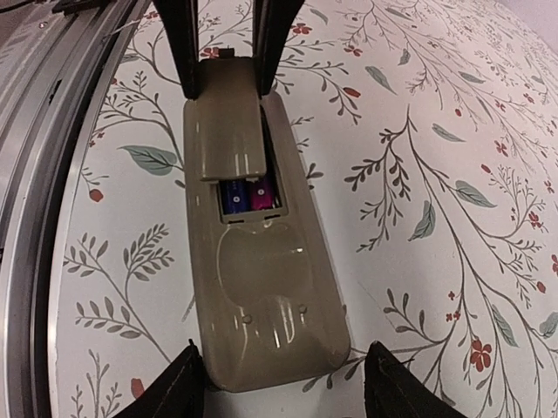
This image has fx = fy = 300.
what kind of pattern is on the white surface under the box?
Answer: leafy branches with small red flowers
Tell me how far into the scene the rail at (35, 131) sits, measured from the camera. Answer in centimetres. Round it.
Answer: 14cm
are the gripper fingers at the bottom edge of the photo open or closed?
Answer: they're open, with a gap between them.
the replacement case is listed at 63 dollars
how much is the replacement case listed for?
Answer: 63 dollars
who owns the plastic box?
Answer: can't tell from the photo
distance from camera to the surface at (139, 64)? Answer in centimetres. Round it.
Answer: 17cm
